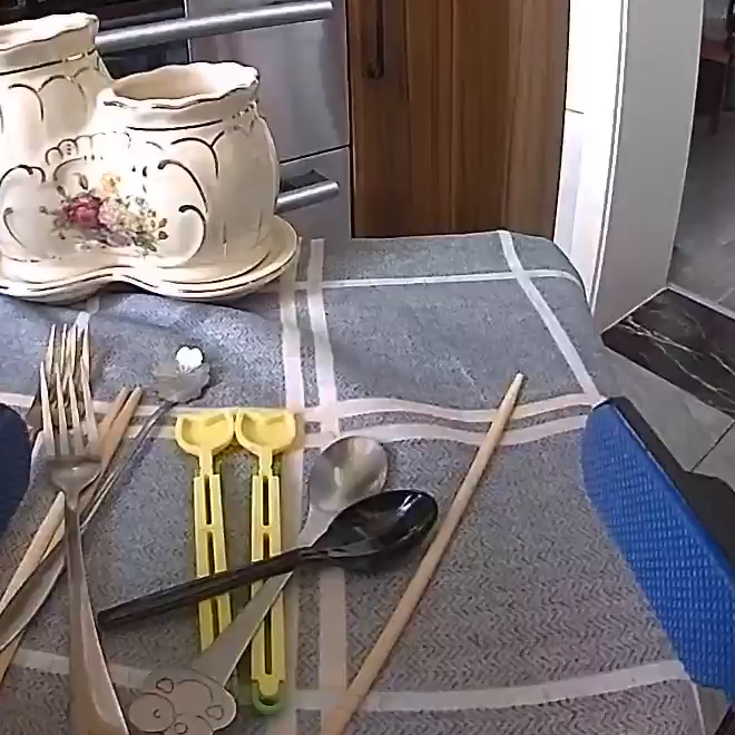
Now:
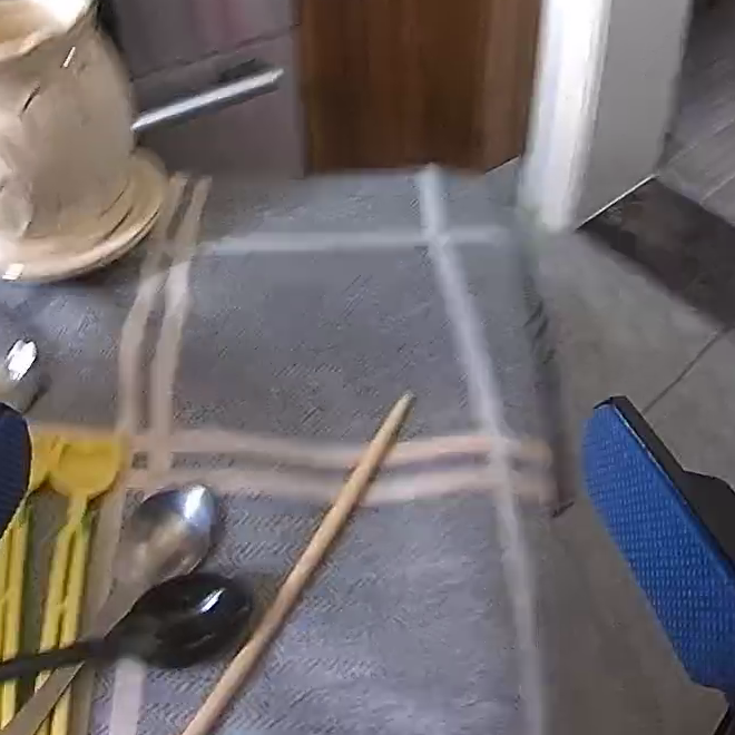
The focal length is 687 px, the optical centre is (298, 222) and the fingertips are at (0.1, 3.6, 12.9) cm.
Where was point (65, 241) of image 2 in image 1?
[224, 267]
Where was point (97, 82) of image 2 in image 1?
[260, 139]
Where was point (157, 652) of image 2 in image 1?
[354, 560]
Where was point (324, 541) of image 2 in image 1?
[478, 472]
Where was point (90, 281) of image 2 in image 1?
[240, 303]
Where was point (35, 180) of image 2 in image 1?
[211, 210]
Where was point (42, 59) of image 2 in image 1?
[227, 108]
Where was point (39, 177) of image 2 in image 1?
[215, 208]
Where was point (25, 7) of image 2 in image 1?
[191, 74]
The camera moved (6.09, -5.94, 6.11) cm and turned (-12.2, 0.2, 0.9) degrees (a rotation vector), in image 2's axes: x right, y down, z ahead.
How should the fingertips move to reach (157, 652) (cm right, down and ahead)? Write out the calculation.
In image 1: (354, 560)
Lens distortion: too large to triangulate
Estimated depth ≈ 16.3 cm
Right of the camera ≈ -4.0 cm
Down from the camera ≈ 12.1 cm
Offset = (right, down, depth) - fingertips = (-4.0, 12.1, 16.3) - (0.1, 3.6, 12.9) = (-4.1, 8.5, 3.4) cm
Would the fingertips close on that exact spot? no
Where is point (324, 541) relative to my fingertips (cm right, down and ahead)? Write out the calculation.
In image 1: (478, 472)
Lens distortion: significant, but it mostly cancels in the depth
With the camera's turn undone = (478, 472) rotated by (12.2, -0.2, -0.9) degrees = (469, 313)
Parallax in y = 313 - 541 = -228 px
Pixels from centre = 313 - 222 = 91 px
Depth = (focal length · move down - pixels from centre · move ahead) / parallax = (687 · (-5.94) - 91 · 6.11) / (-228) = (-4080.78 - 556.01) / (-228) = -4636.79 / (-228) = 20.3 cm
Right of the camera ≈ 0.8 cm
Down from the camera ≈ 10.2 cm
Offset = (right, down, depth) - fingertips = (0.8, 10.2, 20.3) - (0.1, 3.6, 12.9) = (0.7, 6.6, 7.4) cm
Would the fingertips close on that exact spot? no
